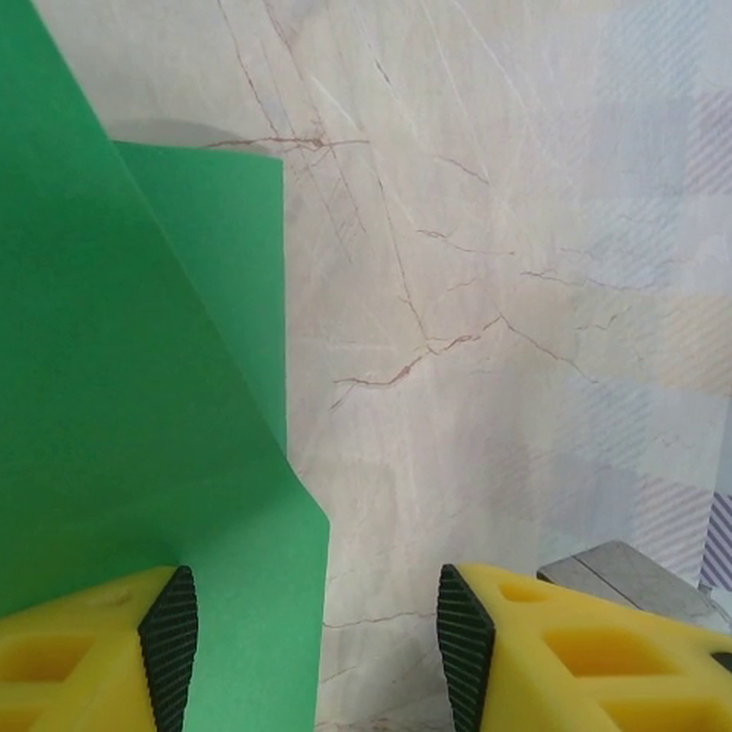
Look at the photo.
My fingers vs the green paper at pixel [93, 443]: how far apart, left to right? No need to be exact. My estimate is 3 centimetres to the left.
What vertical correction in the tool frame aligns the tool tip with the green paper at pixel [93, 443]? No need to be exact. 3 centimetres up.
